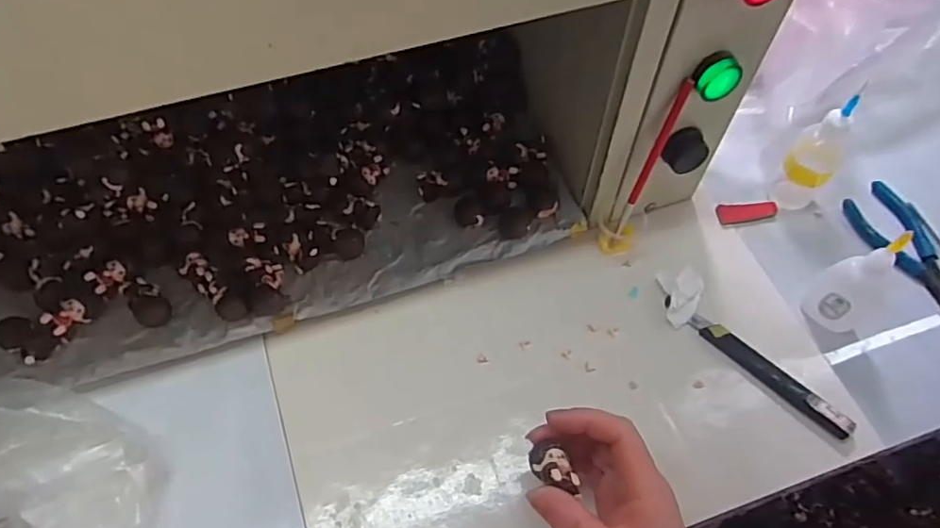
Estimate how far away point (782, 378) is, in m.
0.436
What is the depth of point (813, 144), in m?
0.463
